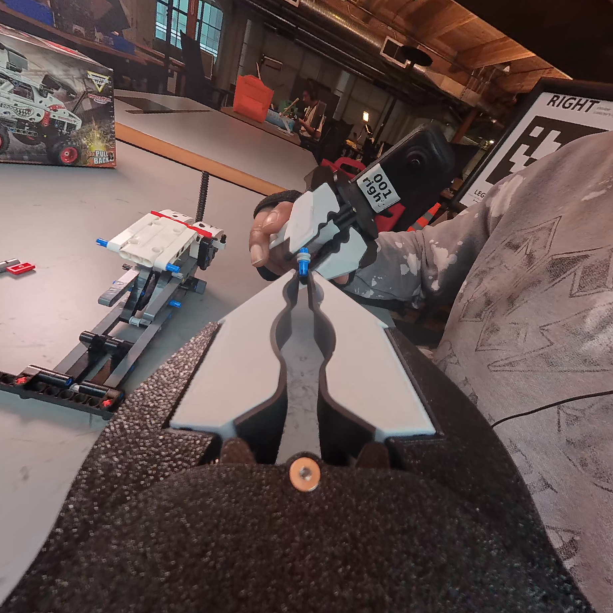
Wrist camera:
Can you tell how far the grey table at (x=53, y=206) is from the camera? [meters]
0.318 meters.
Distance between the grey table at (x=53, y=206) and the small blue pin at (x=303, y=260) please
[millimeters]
362 millimeters.
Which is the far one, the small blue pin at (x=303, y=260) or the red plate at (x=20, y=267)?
The red plate.
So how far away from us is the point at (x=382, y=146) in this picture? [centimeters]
460.9 centimeters.
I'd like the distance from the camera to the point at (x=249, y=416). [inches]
2.6 inches.
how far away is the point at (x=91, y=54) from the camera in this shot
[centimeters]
235.0 centimeters.
